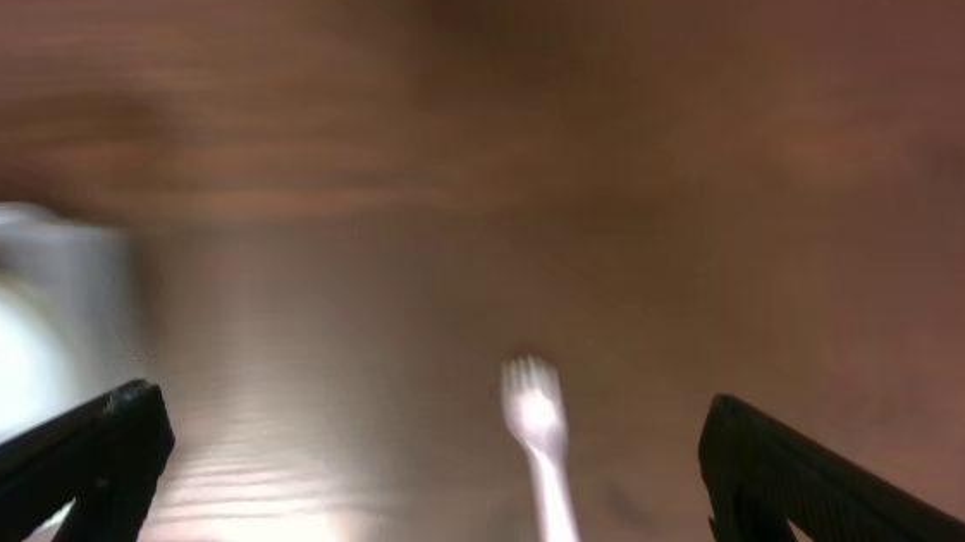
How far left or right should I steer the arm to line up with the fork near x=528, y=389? Right by 6.0cm
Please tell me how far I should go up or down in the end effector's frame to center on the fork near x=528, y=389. Down by 15.3cm
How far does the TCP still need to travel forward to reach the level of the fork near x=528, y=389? Roughly 19.2cm
